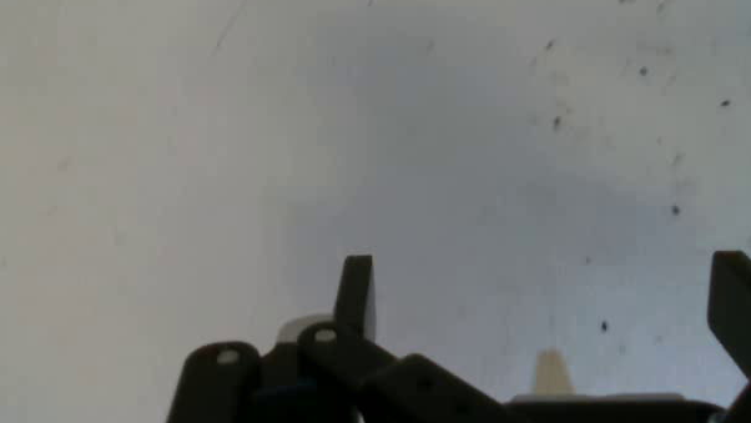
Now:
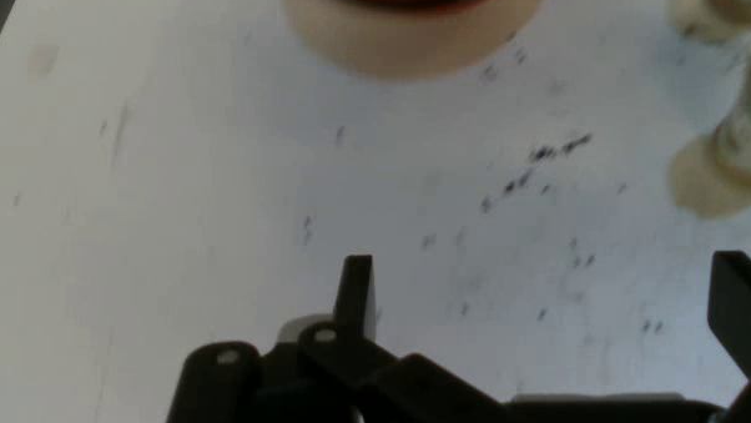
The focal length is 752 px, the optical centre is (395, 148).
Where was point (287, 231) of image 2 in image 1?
out of view
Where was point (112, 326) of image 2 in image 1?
out of view
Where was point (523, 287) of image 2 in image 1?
[706, 74]
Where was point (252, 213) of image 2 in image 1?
out of view
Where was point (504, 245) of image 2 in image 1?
[699, 31]
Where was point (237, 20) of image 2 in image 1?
out of view
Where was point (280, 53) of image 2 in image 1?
out of view
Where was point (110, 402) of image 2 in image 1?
[242, 30]
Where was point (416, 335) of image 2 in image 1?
[576, 78]
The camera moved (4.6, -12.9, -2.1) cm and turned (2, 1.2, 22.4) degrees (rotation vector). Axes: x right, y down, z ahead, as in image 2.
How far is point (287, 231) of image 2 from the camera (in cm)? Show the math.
Same point in image 1: out of view, so can't triangulate
Estimated depth ≈ 37.5 cm
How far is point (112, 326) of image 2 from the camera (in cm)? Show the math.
Same point in image 1: out of view, so can't triangulate
Estimated depth ≈ 37.2 cm
